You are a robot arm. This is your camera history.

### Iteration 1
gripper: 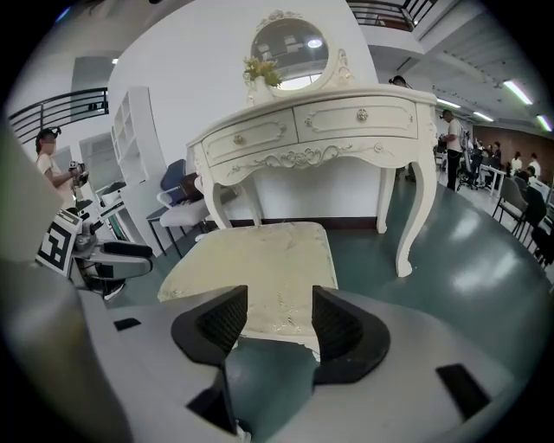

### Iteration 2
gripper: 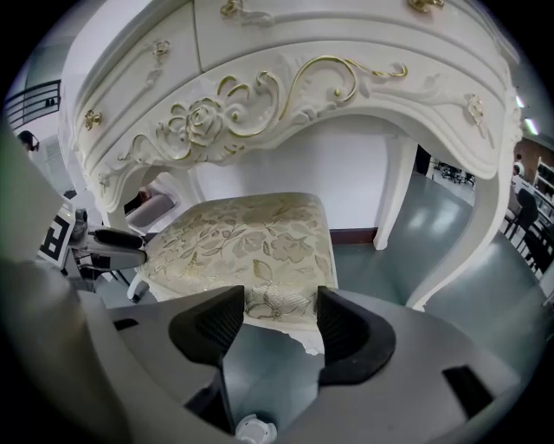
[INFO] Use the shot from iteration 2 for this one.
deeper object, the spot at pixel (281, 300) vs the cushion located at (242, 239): cushion located at (242, 239)
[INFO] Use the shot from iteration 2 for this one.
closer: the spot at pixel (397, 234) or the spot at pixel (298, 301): spot at pixel (298, 301)
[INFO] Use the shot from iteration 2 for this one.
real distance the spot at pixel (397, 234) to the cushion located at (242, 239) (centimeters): 88
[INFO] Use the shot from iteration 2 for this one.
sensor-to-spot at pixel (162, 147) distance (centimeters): 10
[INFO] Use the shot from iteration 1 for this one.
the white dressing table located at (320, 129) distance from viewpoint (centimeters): 34
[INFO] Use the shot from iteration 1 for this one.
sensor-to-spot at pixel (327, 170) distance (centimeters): 77
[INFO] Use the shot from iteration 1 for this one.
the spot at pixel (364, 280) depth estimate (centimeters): 57
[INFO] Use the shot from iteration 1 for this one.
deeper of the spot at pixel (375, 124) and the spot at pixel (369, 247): spot at pixel (369, 247)
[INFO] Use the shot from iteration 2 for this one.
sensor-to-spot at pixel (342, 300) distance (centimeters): 7
